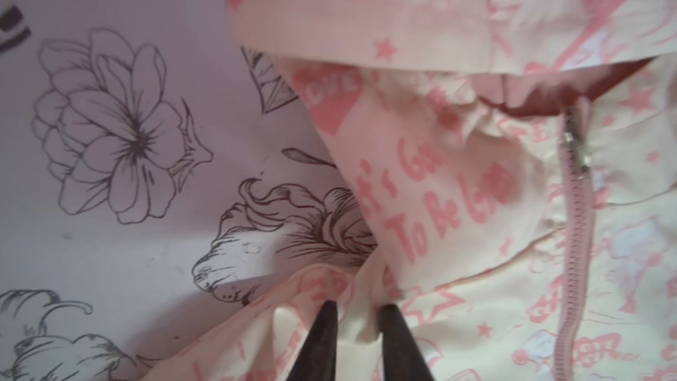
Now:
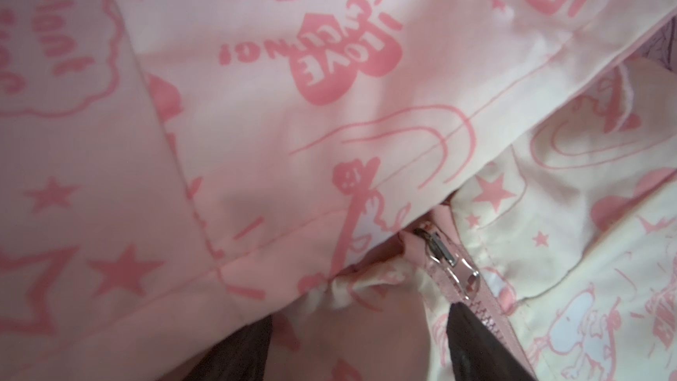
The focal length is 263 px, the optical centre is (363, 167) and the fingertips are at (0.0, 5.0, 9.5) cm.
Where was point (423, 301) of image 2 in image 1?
[543, 166]
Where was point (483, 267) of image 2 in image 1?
[593, 164]
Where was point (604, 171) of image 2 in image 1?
out of view
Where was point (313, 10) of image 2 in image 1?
out of view
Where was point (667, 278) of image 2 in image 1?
out of view
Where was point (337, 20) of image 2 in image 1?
out of view
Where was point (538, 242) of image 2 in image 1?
[648, 159]
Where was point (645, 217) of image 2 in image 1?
out of view
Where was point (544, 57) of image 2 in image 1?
out of view
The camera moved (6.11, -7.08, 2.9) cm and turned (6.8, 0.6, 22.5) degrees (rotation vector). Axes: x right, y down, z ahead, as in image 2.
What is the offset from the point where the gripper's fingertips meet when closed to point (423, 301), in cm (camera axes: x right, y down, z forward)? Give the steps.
Match in image 1: (543, 166)
Lens distortion: small
Corrected for the turn = (543, 166) rotated by (-6.8, -0.6, -22.5) degrees = (530, 129)
Disparity in y = 129 - 301 = -172 px
Pixels from centre = 129 - 167 = -38 px
Depth = (focal length * move down - pixels from centre * move ahead) / disparity = (263 * (-7.08) - (-38) * 2.9) / (-172) = (-1862.04 - (-110.2)) / (-172) = -1751.84 / (-172) = 10.2 cm
Right of the camera ≈ 2.3 cm
Down from the camera ≈ 4.9 cm
From the fingertips = (right, down, depth) - fingertips = (2.3, 4.9, 10.2) - (0.0, 5.0, 9.5) = (2.3, -0.1, 0.7) cm
Would closing now pinch that exact spot? maybe
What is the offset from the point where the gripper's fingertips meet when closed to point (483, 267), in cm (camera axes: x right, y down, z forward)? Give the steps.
Match in image 1: (593, 164)
Lens distortion: small
Corrected for the turn = (593, 164) rotated by (-6.8, -0.6, -22.5) degrees = (573, 109)
Disparity in y = 109 - 267 = -158 px
Pixels from centre = 109 - 167 = -58 px
Depth = (focal length * move down - pixels from centre * move ahead) / disparity = (263 * (-7.08) - (-58) * 2.9) / (-158) = (-1862.04 - (-168.2)) / (-158) = -1693.84 / (-158) = 10.7 cm
Right of the camera ≈ 4.9 cm
Down from the camera ≈ 3.8 cm
From the fingertips = (right, down, depth) - fingertips = (4.9, 3.8, 10.7) - (0.0, 5.0, 9.5) = (4.9, -1.2, 1.2) cm
Would closing now pinch that exact spot? no
